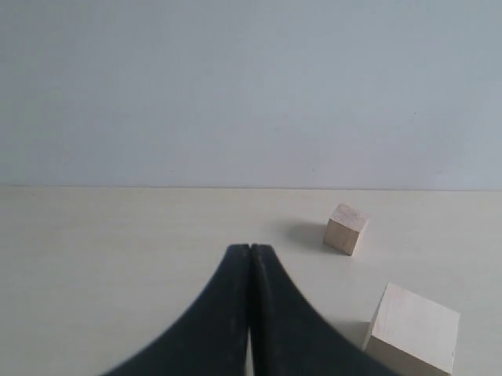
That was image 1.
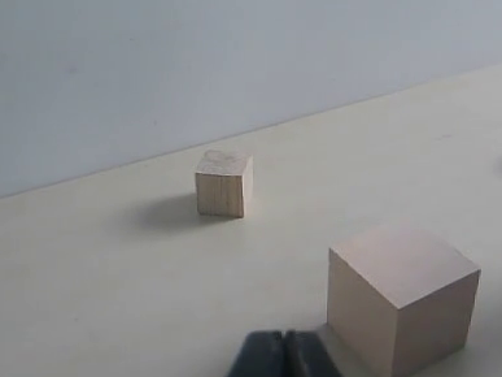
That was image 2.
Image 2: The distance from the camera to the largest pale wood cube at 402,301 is 0.427 m.
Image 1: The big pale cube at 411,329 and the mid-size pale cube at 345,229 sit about 0.191 m from each other.
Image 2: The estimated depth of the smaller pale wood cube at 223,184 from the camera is 0.640 m.
